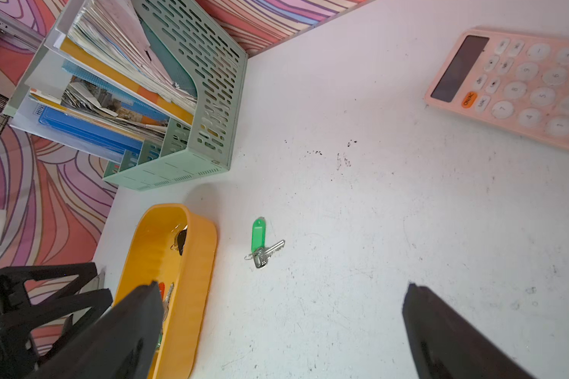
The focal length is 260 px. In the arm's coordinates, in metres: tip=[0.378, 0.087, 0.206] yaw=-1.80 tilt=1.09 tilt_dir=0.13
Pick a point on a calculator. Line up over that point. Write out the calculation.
Calculator: at (566, 91)
Where the gripper would land: (406, 308)
Offset right in the picture ≈ 0.163 m
Offset up in the picture ≈ 0.148 m
Picture right, in the arm's axes = (cos(yaw), sin(yaw)) = (cos(-1.80), sin(-1.80)) = (-0.227, -0.974)
Picture up, in the arm's axes = (-sin(yaw), cos(yaw)) = (0.974, -0.227)
Move = offset right · picture right + offset up · picture up = 0.163 · (-0.227, -0.974) + 0.148 · (0.974, -0.227) = (0.107, -0.192) m
Target = tip + move = (0.378, 0.087) + (0.107, -0.192) = (0.485, -0.105) m
Length of the move = √(0.107² + (-0.192)²) = 0.220 m
Lined up before moving (within 0.02 m)? 0.220 ≥ 0.02, so no
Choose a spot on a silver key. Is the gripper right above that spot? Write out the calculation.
Silver key: at (262, 253)
Where the gripper would land: (406, 308)
Offset right in the picture ≈ -0.177 m
Offset up in the picture ≈ 0.062 m
Picture right, in the arm's axes = (cos(yaw), sin(yaw)) = (cos(-1.80), sin(-1.80)) = (-0.227, -0.974)
Picture up, in the arm's axes = (-sin(yaw), cos(yaw)) = (0.974, -0.227)
Move = offset right · picture right + offset up · picture up = -0.177 · (-0.227, -0.974) + 0.062 · (0.974, -0.227) = (0.101, 0.158) m
Target = tip + move = (0.378, 0.087) + (0.101, 0.158) = (0.479, 0.245) m
Length of the move = √(0.101² + 0.158²) = 0.188 m
Lined up (within 0.02 m)? 0.188 ≥ 0.02, so no
